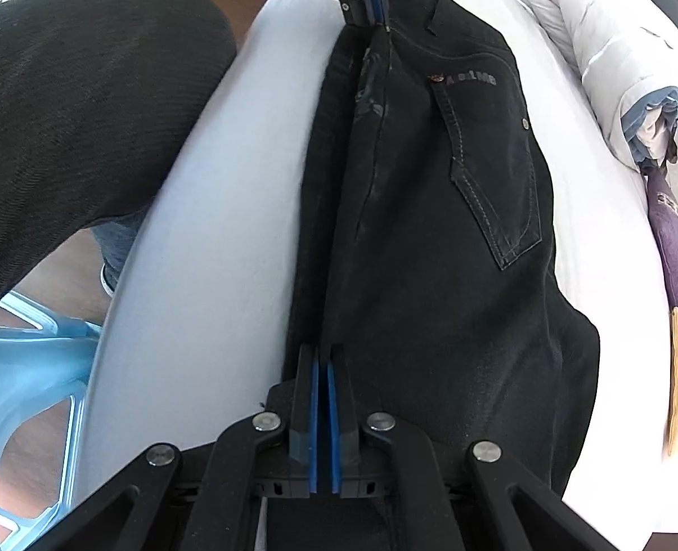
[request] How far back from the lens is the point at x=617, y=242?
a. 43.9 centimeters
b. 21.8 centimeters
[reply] a
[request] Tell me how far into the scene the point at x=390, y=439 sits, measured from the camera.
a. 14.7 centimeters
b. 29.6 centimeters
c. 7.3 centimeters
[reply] c
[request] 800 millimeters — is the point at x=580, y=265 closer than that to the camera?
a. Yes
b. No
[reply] a
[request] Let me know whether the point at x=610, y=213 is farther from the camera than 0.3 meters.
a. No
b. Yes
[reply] b
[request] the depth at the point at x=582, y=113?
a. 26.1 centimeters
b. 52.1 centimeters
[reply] b
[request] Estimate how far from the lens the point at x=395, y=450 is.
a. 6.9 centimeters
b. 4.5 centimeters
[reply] a
